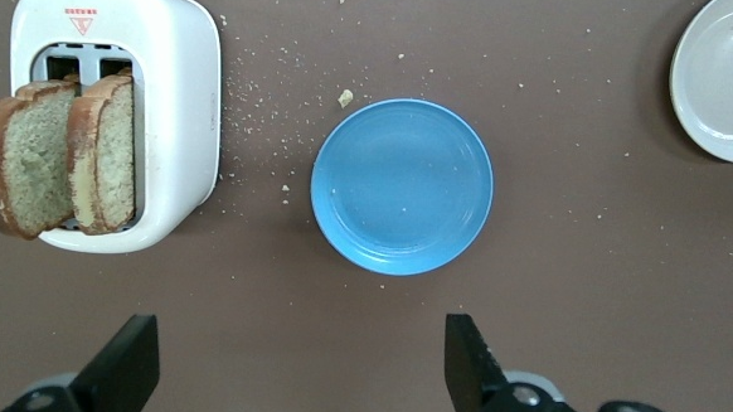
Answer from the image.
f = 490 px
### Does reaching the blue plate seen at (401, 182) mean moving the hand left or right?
right

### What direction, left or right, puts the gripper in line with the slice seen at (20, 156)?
left

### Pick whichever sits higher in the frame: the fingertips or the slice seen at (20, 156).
the slice seen at (20, 156)

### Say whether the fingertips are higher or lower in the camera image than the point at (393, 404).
higher

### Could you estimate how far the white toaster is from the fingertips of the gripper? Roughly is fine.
0.30 meters

